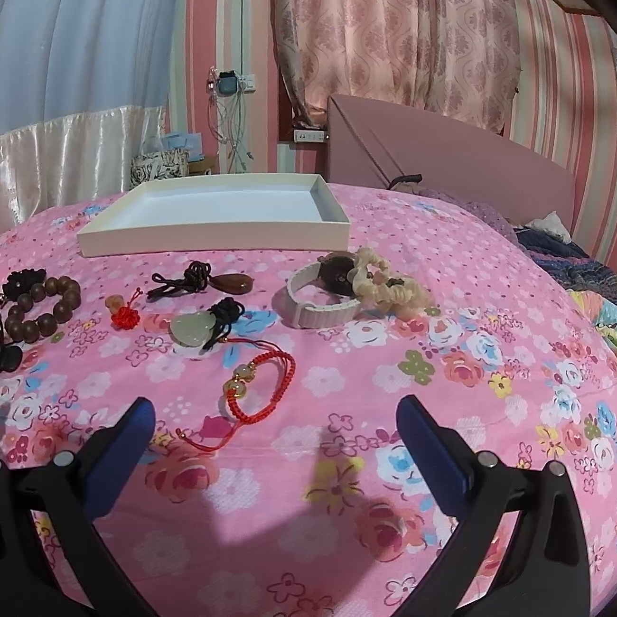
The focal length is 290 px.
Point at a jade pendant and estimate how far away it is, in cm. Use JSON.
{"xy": [192, 328], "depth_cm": 21.2}
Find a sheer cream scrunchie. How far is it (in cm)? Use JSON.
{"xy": [382, 288], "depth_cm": 21.4}
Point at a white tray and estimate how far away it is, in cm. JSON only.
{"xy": [229, 210], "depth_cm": 41.2}
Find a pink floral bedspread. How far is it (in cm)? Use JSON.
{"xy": [314, 515], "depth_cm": 11.2}
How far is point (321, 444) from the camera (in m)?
0.143
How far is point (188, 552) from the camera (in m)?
0.094
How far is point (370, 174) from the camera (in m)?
1.214
